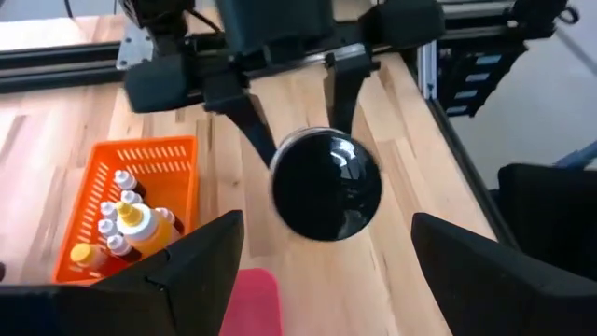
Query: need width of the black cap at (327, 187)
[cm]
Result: about 4.3 centimetres
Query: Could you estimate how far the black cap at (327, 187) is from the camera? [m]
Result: about 0.117 metres
